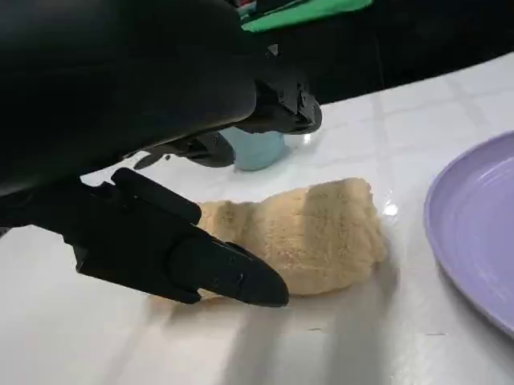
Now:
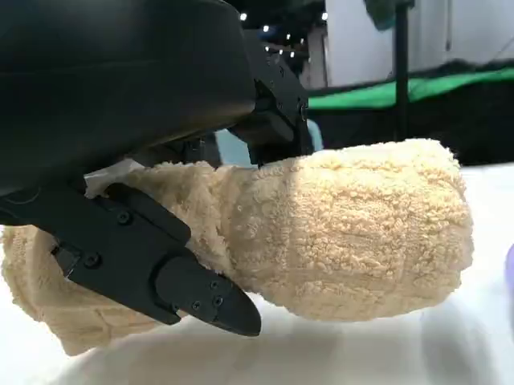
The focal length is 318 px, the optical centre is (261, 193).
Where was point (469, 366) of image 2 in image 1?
[403, 271]
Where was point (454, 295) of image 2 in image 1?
[405, 220]
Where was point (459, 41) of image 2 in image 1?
out of view
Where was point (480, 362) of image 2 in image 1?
[410, 267]
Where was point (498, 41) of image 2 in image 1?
out of view
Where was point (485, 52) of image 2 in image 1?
out of view
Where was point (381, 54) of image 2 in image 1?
out of view
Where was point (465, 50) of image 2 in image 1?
out of view
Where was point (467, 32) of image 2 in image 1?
out of view
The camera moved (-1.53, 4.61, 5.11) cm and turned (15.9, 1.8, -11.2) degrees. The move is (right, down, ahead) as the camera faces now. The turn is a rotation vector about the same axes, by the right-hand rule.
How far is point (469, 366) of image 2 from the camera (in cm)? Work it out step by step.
Same point in image 1: (403, 271)
Lens distortion: small
With the camera's turn undone = (403, 271) rotated by (-15.9, -1.8, 11.2) degrees = (380, 402)
Parallax in x = 380 - 469 = -89 px
Pixels from centre = 380 - 261 = 119 px
Depth = (focal length * move right - pixels from centre * move ahead) / parallax = (318 * (-1.53) - 119 * 5.11) / (-89) = (-486.54 - 608.09) / (-89) = -1094.63 / (-89) = 12.3 cm
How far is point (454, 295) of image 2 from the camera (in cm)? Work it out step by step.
Same point in image 1: (405, 220)
Lens distortion: small
With the camera's turn undone = (405, 220) rotated by (-15.9, -1.8, 11.2) degrees = (386, 341)
Parallax in x = 386 - 454 = -68 px
Pixels from centre = 386 - 261 = 125 px
Depth = (focal length * move right - pixels from centre * move ahead) / parallax = (318 * (-1.53) - 125 * 5.11) / (-68) = (-486.54 - 638.75) / (-68) = -1125.29 / (-68) = 16.5 cm
